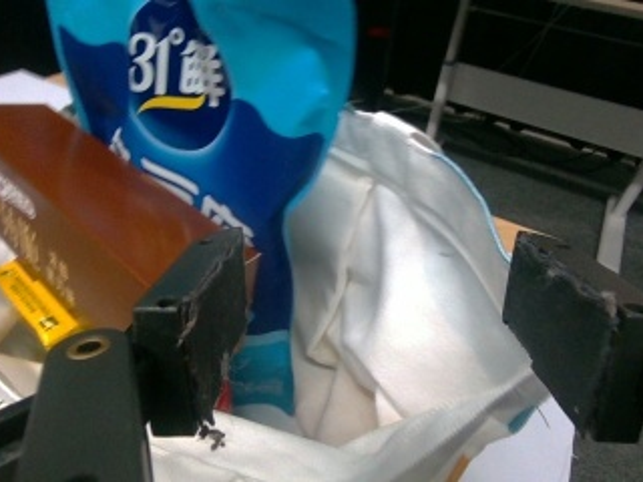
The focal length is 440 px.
Operator: Give me the direct distance from the spot at pixel column 121, row 254 to the blue pouch @ column 211, row 103. Give it in centimeters. Use a full sentence.
Robot: The direct distance between the spot at pixel column 121, row 254 and the blue pouch @ column 211, row 103 works out to 7.2 cm.
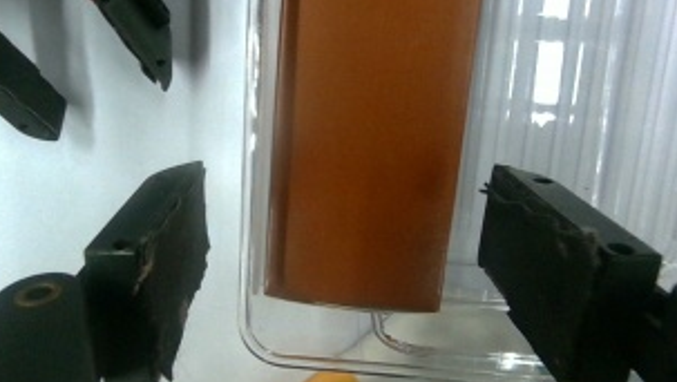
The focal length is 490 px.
Operator: Give me the direct distance from the box @ column 376, row 99 to the spot at pixel column 173, row 213. Give it in centimeters. Use a full sentence.
Robot: The direct distance between the box @ column 376, row 99 and the spot at pixel column 173, row 213 works out to 6.2 cm.
